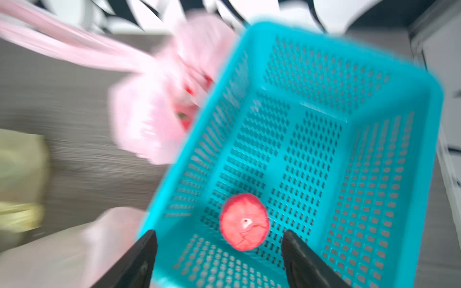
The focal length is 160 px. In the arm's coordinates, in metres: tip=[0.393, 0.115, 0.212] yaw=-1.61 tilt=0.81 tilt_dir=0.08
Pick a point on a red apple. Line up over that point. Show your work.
Red apple: pixel (244, 222)
Going straight down, the gripper lands at: (236, 219)
Error right in the picture: about 0.010 m
Error up in the picture: about -0.003 m
Picture right, in the arm's axes = (cos(yaw), sin(yaw)) = (cos(-1.61), sin(-1.61)) = (-0.039, -0.999)
Picture up, in the arm's axes = (-sin(yaw), cos(yaw)) = (0.999, -0.039)
Move = error right * picture right + error up * picture up = 0.010 * (-0.039, -0.999) + (-0.003) * (0.999, -0.039) = (-0.003, -0.010) m
Target = tip + move = (0.393, 0.115) + (-0.003, -0.010) = (0.390, 0.105) m
Distance to move = sqrt((-0.003)^2 + (-0.010)^2) = 0.010 m
Lined up before the move (within 0.02 m)? 0.010 < 0.02, so yes
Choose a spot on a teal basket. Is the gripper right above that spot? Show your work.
Teal basket: pixel (374, 129)
Going straight down, the gripper lands at: (236, 219)
Error right in the picture: about 0.219 m
Error up in the picture: about 0.126 m
Picture right, in the arm's axes = (cos(yaw), sin(yaw)) = (cos(-1.61), sin(-1.61)) = (-0.039, -0.999)
Picture up, in the arm's axes = (-sin(yaw), cos(yaw)) = (0.999, -0.039)
Move = error right * picture right + error up * picture up = 0.219 * (-0.039, -0.999) + 0.126 * (0.999, -0.039) = (0.117, -0.224) m
Target = tip + move = (0.393, 0.115) + (0.117, -0.224) = (0.510, -0.109) m
Distance to move = sqrt(0.117^2 + (-0.224)^2) = 0.253 m
Lined up (within 0.02 m)? 0.253 >= 0.02, so no
